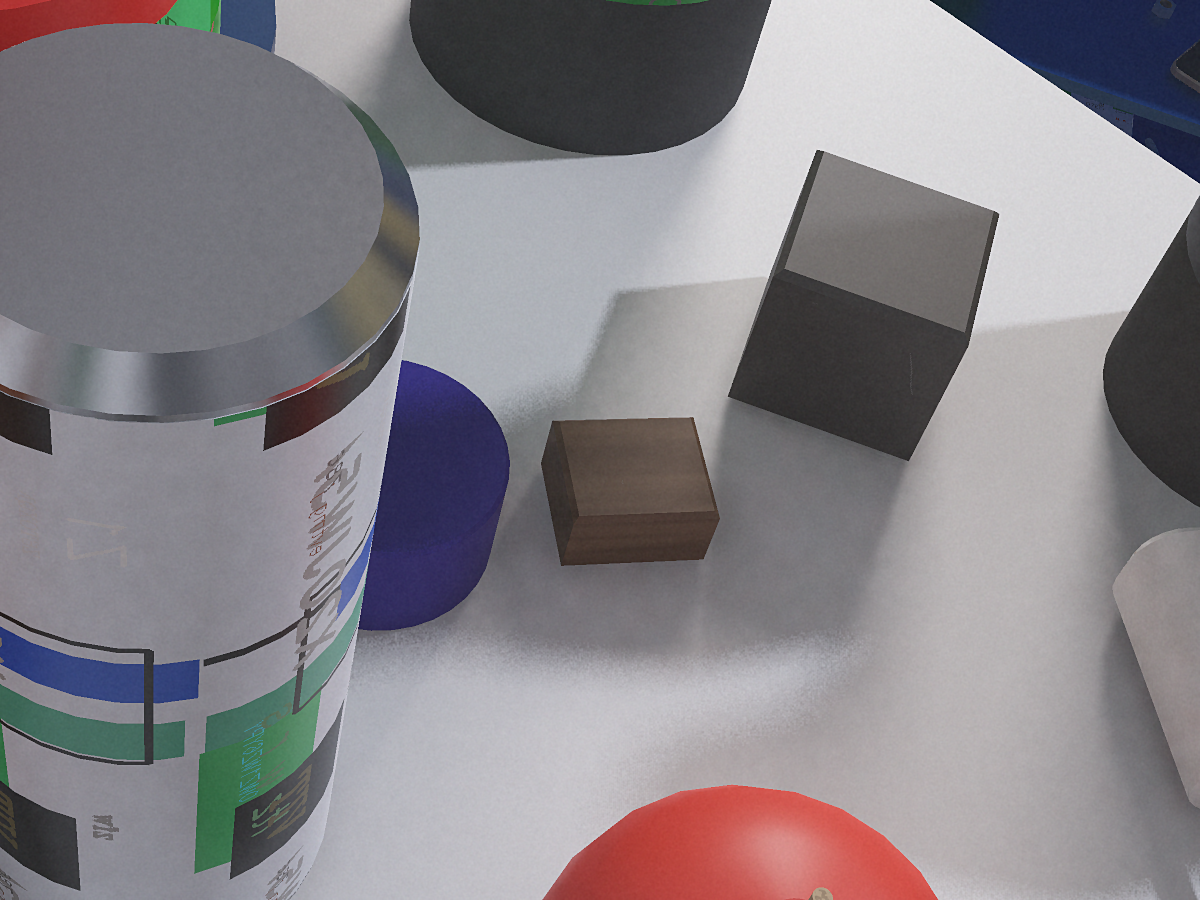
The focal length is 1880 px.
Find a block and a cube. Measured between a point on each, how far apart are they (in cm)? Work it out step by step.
Block: pixel (628, 491), depth ≈ 32.2 cm
Cube: pixel (866, 306), depth ≈ 33.1 cm
Gap across the image ≈ 5.3 cm
Depth gap = 33.1 − 32.2 = 0.9 cm
Straight-line distance = √(gap across the image² + depth gap²) = √(5.3² + 0.9²) = 5.4 cm
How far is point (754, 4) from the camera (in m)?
0.38
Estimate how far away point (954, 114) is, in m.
0.42
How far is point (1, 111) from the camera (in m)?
0.18
